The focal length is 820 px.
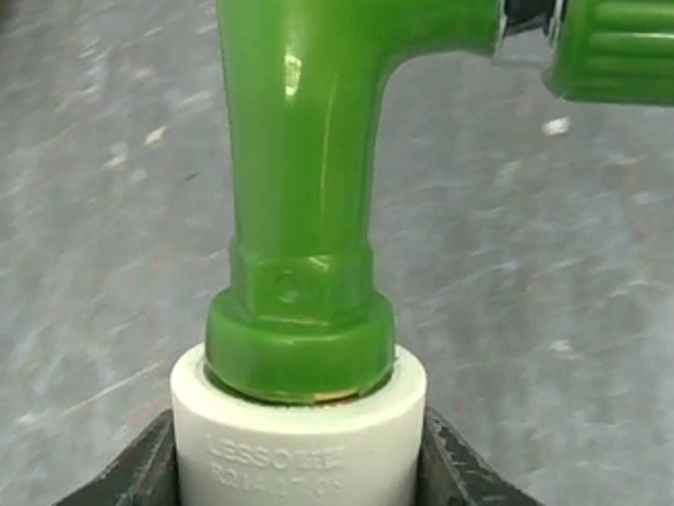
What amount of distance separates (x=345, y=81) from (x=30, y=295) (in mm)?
368

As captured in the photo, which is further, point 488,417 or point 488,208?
point 488,208

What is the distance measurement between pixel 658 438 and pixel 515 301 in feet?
0.26

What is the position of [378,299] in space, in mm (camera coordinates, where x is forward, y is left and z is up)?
(119, -6, -7)

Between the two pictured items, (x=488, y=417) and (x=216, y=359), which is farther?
(x=488, y=417)

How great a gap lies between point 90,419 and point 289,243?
321mm

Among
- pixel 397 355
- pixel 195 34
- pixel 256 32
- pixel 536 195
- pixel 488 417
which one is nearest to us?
pixel 256 32

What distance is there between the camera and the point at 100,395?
397 millimetres

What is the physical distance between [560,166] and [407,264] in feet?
0.26

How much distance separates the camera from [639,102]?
98 mm

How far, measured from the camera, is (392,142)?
1.275ft

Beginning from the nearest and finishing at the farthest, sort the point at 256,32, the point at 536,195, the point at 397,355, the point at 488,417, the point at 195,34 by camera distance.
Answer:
the point at 256,32 → the point at 397,355 → the point at 488,417 → the point at 536,195 → the point at 195,34

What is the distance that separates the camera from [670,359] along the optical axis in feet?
1.06

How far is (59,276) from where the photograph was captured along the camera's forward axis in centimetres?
42.6

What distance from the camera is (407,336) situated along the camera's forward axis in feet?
1.18

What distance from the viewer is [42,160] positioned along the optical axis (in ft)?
1.48

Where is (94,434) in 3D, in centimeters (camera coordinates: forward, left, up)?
(39.2, 12.0, -9.0)

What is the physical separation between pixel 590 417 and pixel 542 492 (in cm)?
3.6

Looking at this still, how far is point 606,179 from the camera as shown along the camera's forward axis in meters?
0.35

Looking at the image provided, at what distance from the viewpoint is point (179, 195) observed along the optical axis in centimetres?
41.7

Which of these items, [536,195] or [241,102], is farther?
[536,195]

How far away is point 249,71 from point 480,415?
26.3 centimetres

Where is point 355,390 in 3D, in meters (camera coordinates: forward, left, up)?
(0.111, -0.003, -0.019)
